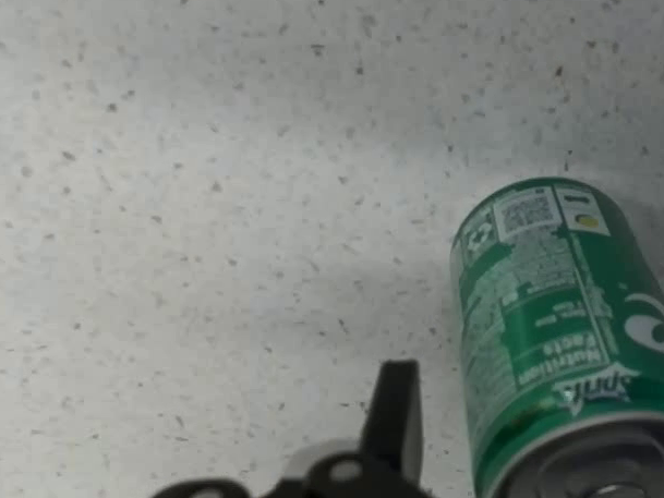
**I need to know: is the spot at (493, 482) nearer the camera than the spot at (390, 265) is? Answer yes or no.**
Yes.

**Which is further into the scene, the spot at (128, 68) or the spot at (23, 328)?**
The spot at (23, 328), by depth.

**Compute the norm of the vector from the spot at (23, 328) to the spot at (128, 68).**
Approximately 10 cm.

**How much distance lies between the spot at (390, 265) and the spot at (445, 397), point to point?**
6 cm or so.

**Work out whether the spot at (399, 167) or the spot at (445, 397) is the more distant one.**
That would be the spot at (445, 397).

